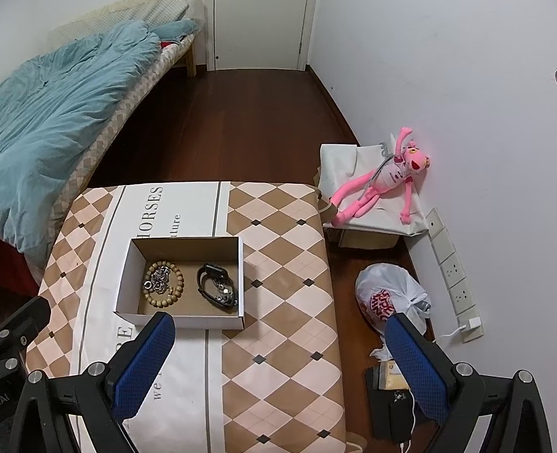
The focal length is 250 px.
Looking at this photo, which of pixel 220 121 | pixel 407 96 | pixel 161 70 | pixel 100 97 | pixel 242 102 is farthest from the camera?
pixel 242 102

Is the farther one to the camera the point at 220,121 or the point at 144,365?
the point at 220,121

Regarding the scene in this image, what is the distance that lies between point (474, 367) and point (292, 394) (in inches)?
23.58

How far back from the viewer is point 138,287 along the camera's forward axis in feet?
1.167

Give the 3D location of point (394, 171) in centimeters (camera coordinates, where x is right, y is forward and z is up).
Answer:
(39.9, 80.0, 19.5)

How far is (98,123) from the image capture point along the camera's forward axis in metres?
0.596

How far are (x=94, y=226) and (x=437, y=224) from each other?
94.5cm

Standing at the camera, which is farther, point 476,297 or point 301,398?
point 476,297

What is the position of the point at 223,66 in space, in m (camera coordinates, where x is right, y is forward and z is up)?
(-0.517, 2.019, 1.522)

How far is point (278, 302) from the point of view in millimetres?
377

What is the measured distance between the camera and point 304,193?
20.35 inches

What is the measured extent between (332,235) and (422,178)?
39.2 cm

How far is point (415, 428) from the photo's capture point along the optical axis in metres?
0.541

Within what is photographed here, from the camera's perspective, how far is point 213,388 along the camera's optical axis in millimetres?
290

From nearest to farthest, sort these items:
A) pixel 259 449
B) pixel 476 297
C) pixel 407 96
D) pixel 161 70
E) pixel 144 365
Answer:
1. pixel 144 365
2. pixel 259 449
3. pixel 476 297
4. pixel 407 96
5. pixel 161 70

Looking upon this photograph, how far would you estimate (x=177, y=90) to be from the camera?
1752 millimetres

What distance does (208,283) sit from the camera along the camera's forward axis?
38.4 cm

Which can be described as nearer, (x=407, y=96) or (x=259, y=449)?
(x=259, y=449)

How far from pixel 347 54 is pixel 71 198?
1.551 m

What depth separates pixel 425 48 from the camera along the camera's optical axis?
0.602 metres

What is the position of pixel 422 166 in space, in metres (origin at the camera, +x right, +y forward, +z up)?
(0.467, 0.714, 0.201)

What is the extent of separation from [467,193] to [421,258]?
31.2 cm

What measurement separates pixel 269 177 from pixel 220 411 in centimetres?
104.0
